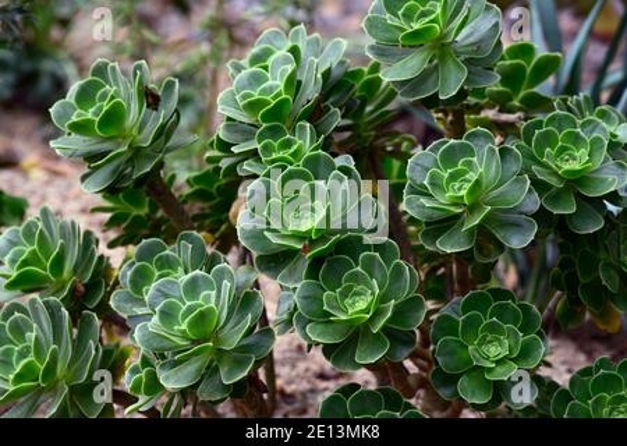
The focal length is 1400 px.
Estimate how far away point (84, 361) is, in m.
1.381
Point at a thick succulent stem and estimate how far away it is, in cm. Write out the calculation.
Location: (393, 212)
Opposite edges: (371, 148), (411, 264)
Apparent span = sqrt((411 - 371)**2 + (264 - 148)**2) = 123 px
Physical span ~ 13.0 cm
Distance = focal length * physical span / apparent span = 1400 * 13.0 / 123 = 148.0 cm
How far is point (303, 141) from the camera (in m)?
1.340
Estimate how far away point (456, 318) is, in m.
1.344
